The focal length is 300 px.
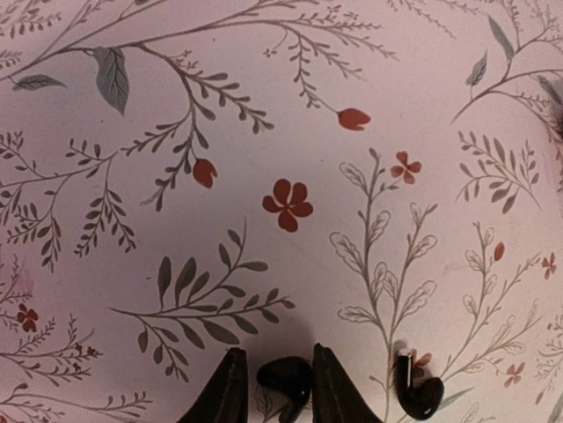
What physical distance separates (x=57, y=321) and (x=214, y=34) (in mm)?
136

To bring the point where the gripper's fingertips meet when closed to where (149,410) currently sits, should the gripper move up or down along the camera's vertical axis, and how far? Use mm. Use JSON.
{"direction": "down", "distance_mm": 30}

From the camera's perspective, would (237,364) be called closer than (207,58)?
Yes

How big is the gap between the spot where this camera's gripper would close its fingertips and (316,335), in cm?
1.5

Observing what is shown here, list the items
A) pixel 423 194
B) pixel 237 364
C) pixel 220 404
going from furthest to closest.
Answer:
1. pixel 423 194
2. pixel 237 364
3. pixel 220 404

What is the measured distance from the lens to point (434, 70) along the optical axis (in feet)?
0.350

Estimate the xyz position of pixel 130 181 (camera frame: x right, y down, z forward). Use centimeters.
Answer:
(-5.5, -1.0, 10.2)

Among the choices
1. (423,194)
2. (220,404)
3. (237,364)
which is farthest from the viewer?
(423,194)

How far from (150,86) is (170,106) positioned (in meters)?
0.013

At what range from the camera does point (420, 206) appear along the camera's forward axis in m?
0.102

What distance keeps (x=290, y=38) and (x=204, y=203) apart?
0.238ft

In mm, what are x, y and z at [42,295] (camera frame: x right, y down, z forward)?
(-102, 38, 98)

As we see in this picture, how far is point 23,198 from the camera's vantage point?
0.330 ft

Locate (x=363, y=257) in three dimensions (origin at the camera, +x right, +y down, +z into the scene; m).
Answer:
(0.029, 0.017, 0.101)

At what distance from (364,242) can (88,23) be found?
16.0 cm

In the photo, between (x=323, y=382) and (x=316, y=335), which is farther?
(x=316, y=335)

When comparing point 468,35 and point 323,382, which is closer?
point 323,382

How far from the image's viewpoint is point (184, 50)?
0.347 feet

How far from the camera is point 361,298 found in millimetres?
100

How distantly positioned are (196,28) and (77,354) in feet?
0.476

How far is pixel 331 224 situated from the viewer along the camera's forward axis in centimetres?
10.1

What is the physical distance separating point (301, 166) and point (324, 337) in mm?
61

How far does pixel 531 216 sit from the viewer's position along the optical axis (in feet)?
0.337

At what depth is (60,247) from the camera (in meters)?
0.099

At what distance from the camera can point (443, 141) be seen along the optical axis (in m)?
0.104

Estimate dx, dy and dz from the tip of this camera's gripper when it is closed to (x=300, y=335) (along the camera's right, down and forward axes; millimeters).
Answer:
(7, -7, 5)

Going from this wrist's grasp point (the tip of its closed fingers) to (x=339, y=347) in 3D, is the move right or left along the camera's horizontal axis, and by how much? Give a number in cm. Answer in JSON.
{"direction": "right", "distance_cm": 2.1}
